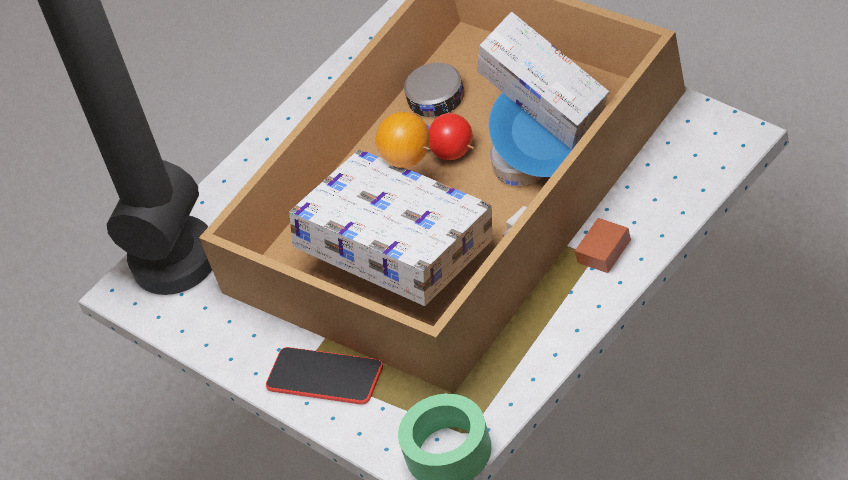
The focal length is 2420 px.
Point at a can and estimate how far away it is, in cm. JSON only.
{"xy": [434, 89], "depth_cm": 350.8}
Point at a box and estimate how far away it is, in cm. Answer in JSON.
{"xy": [541, 80], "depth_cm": 329.4}
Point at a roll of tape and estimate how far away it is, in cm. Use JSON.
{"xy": [435, 420], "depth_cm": 313.2}
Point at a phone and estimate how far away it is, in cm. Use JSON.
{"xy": [324, 375], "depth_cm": 323.7}
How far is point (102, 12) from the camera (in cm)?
306.8
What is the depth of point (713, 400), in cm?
389.7
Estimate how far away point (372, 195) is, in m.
3.294
